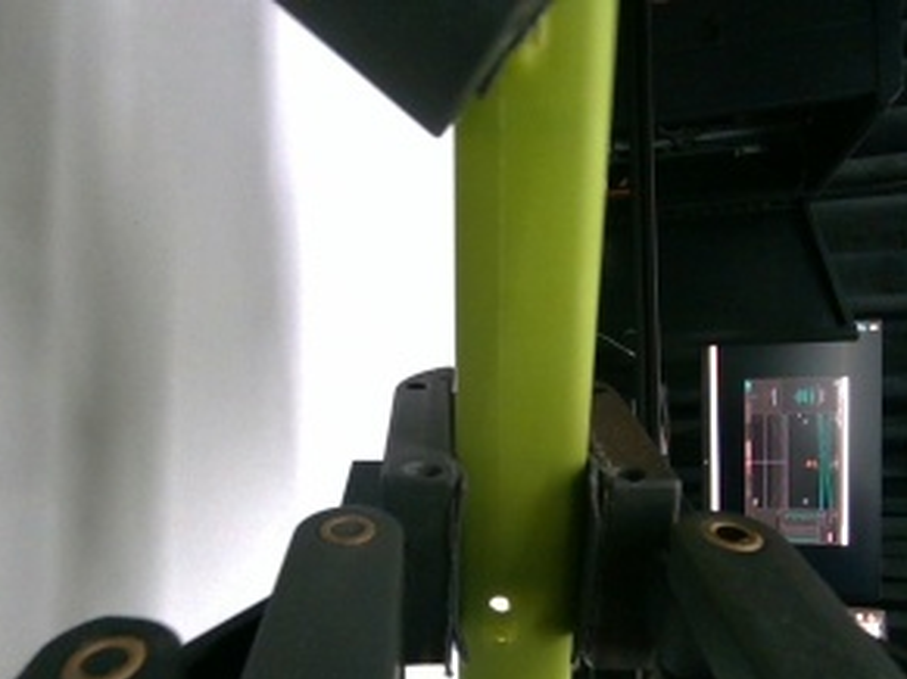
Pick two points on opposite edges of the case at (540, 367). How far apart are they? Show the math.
Real size ~ 1.6 cm
Edges: (456, 362), (593, 371)
Size in pixels = sqrt((593 - 456)**2 + (371 - 362)**2) = 137 px
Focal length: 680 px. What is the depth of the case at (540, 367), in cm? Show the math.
Distance = focal length * real size / size in pixels = 680 * 1.6 / 137 = 7.9 cm
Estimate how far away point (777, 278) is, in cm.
121.4
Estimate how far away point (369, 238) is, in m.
0.255
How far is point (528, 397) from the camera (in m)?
0.076
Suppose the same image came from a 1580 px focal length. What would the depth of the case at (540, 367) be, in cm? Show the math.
Distance = focal length * real size / size in pixels = 1580 * 1.6 / 137 = 18.5 cm
